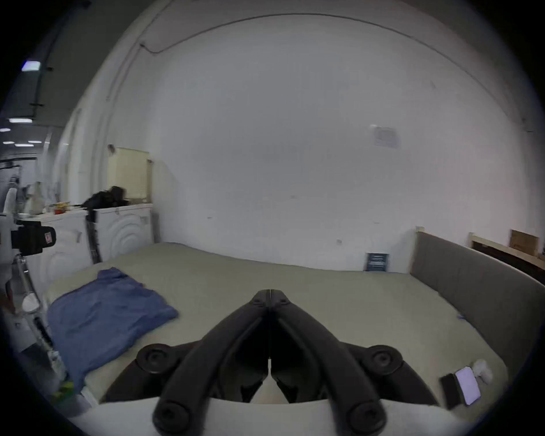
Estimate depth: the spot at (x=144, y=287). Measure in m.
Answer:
0.570 m
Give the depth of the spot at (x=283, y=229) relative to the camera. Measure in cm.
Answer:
112.1 cm
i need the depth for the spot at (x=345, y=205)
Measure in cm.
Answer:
102.8 cm
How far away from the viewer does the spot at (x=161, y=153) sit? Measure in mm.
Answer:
1268 mm
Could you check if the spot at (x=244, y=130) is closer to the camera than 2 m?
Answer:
yes
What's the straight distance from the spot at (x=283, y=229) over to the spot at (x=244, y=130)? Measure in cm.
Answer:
78.0 cm
